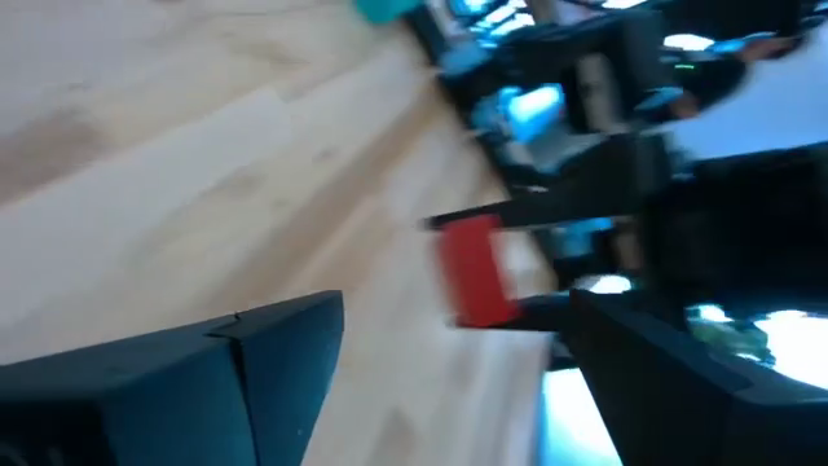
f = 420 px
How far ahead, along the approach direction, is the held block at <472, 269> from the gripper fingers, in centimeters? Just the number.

4.3

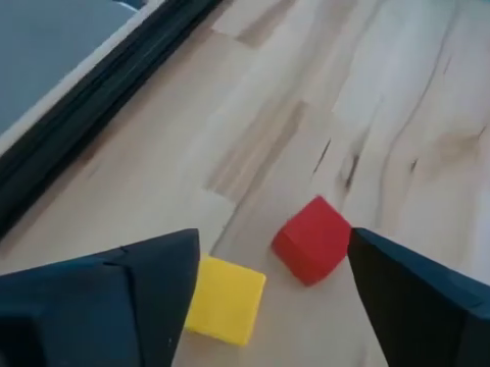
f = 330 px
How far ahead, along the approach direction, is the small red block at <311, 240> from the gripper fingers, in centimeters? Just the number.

4.2

